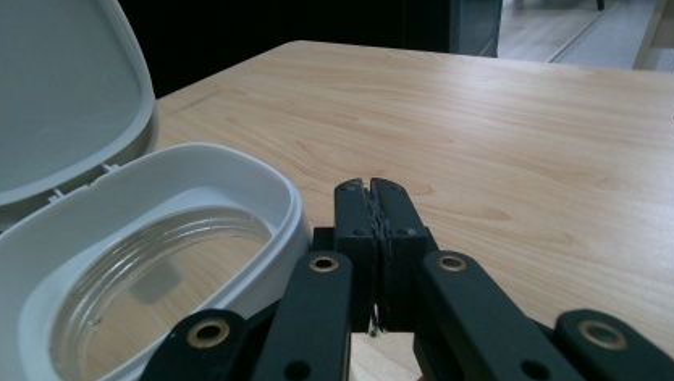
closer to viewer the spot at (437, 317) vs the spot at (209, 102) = The spot at (437, 317)
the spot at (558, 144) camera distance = 25.3 cm
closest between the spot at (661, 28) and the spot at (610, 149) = The spot at (610, 149)
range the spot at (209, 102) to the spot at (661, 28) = 129.5 cm
